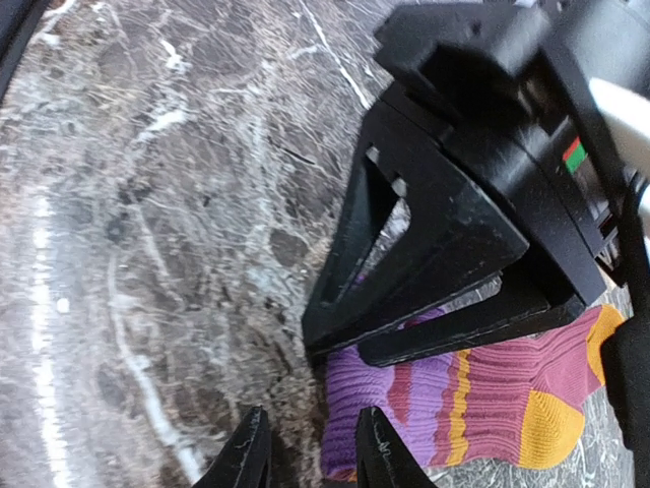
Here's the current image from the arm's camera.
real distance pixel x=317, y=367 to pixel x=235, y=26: 7.9 in
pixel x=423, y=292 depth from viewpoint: 2.9 in
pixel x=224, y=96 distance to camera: 6.3 in
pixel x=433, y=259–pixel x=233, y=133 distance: 4.7 in
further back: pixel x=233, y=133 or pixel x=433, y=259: pixel x=233, y=133
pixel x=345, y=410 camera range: 4.2 in
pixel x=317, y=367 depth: 5.0 in
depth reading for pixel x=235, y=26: 7.4 in
